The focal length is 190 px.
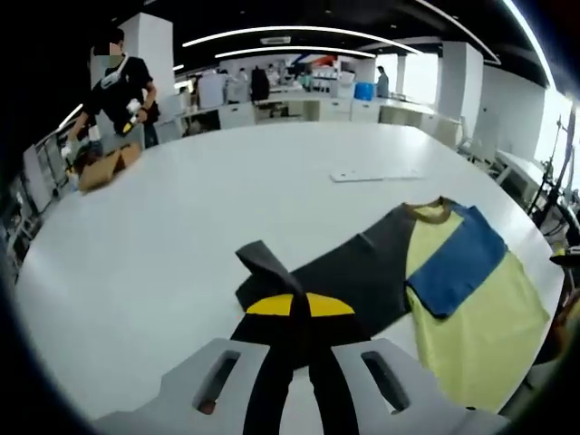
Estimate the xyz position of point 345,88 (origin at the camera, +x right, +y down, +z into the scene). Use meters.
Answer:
(0.585, -1.541, 1.942)

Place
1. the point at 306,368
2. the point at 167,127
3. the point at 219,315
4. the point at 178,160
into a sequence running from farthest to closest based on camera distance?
1. the point at 167,127
2. the point at 178,160
3. the point at 219,315
4. the point at 306,368

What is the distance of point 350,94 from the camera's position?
1996 millimetres

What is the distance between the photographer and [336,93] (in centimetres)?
202.1

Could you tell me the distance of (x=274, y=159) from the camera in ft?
1.744

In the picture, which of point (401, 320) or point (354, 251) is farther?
point (354, 251)

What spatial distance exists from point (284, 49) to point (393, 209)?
245.67 inches

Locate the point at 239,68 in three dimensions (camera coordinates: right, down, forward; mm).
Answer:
(-1793, -4492, 4477)

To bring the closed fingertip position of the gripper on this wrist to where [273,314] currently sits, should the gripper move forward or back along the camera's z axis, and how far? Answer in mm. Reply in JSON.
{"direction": "back", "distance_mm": 33}

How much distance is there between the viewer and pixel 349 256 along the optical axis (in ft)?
0.853

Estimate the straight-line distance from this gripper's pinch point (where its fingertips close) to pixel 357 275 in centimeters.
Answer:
13.8

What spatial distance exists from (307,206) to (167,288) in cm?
28.2

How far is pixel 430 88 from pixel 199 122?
508.8cm

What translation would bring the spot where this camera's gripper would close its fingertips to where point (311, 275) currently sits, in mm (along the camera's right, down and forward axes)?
(20, 27, 114)

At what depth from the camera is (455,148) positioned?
7.821 ft

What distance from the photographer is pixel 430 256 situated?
0.247 m

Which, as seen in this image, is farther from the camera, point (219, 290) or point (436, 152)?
point (436, 152)

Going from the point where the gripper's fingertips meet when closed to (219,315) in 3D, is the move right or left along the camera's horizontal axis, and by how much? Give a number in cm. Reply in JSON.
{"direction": "left", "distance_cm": 9.4}

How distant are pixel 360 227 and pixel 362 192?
0.109m

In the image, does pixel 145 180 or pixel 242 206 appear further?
pixel 145 180

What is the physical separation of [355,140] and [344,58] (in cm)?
596.4

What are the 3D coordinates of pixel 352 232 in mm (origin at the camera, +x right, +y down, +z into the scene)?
(90, 30, 305)

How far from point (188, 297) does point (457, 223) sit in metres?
0.495

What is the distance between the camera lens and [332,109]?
202.0cm

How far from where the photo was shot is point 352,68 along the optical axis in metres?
3.928

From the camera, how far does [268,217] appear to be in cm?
33.9

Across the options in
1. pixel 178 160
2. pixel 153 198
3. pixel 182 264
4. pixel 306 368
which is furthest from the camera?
pixel 178 160
